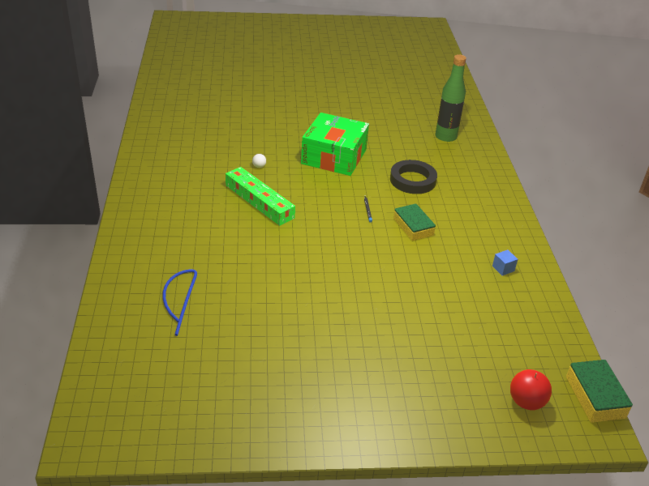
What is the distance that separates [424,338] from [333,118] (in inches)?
28.11

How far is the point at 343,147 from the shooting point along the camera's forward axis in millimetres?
1885

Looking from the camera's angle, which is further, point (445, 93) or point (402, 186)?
point (445, 93)

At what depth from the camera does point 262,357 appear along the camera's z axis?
1448 mm

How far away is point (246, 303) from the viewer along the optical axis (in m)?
1.558

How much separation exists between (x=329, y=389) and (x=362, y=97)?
109.4cm

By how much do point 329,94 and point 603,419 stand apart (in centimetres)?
124.7

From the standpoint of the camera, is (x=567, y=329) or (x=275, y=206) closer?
(x=567, y=329)

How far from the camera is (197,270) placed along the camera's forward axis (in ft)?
5.337

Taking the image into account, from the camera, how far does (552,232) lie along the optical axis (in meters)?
2.958

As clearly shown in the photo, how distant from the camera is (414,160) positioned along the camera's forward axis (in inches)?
76.98

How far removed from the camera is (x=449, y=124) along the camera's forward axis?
204.8 centimetres

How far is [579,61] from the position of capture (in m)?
4.143

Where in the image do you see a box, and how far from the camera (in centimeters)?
(334, 143), 189.1 centimeters

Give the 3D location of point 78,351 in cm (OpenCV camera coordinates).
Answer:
(-45.6, 20.2, 143.3)

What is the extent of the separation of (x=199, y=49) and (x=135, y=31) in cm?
187.8

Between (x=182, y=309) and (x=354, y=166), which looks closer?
(x=182, y=309)

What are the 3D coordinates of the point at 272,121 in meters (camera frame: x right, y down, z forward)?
(-0.141, -0.333, 2.114)
